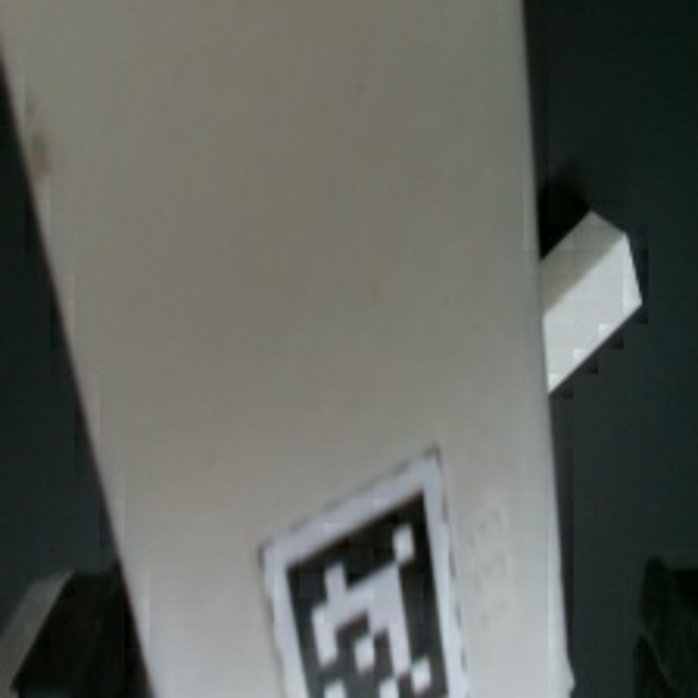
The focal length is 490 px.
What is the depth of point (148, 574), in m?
0.062
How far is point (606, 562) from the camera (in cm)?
27.9
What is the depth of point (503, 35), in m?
0.059
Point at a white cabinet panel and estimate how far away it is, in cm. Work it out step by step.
Position in the image: (282, 313)
Opposite edges: (72, 363), (542, 331)
Size in the image = sqrt((542 - 72)**2 + (363 - 331)**2) = 471 px
Real size ~ 5.9 cm
Distance from the camera = focal length * real size / size in the image = 490 * 5.9 / 471 = 6.1 cm
